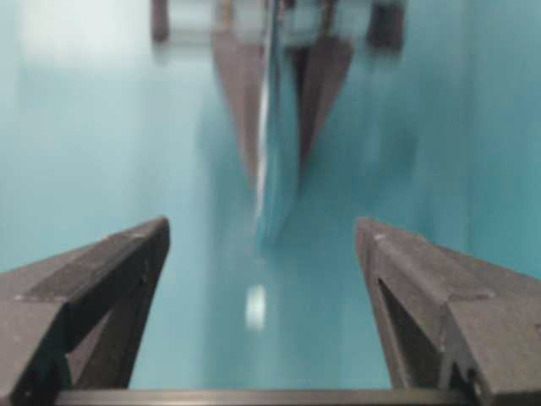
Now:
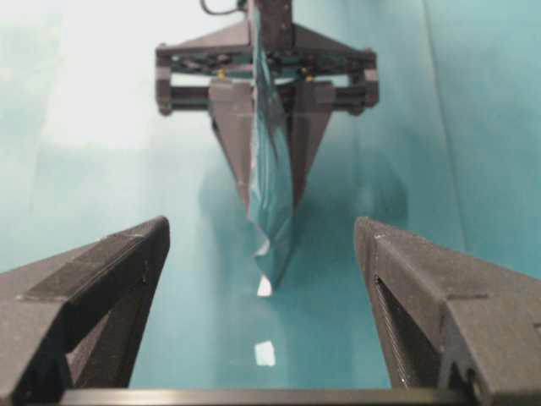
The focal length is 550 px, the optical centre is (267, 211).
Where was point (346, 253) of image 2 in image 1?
[348, 212]
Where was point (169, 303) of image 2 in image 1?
hidden
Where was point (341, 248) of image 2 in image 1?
[344, 206]
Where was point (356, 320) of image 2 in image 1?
[351, 282]
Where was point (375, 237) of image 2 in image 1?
on the gripper
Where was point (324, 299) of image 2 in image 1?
[321, 258]
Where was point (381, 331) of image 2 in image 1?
on the gripper
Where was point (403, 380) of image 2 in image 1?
on the gripper
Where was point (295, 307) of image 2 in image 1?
[291, 265]
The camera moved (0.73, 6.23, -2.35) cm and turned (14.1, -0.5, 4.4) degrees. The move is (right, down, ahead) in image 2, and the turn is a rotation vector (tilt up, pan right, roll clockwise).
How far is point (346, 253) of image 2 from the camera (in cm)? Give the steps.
Same point in image 1: (348, 212)
Lens distortion: small
With the camera's turn undone = (348, 212) rotated by (-14.1, 0.5, -4.4) degrees = (361, 343)
Parallax in y = 343 - 253 = 90 px
Pixels from centre = 343 - 211 = 132 px
Depth = (focal length * move down - pixels from centre * move ahead) / parallax = (550 * 6.23 - 132 * (-2.35)) / 90 = (3426.5 - (-310.2)) / 90 = 3736.7 / 90 = 41.5 cm
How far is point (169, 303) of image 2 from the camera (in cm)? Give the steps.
Same point in image 1: hidden, so can't triangulate
Depth ≈ 39.4 cm
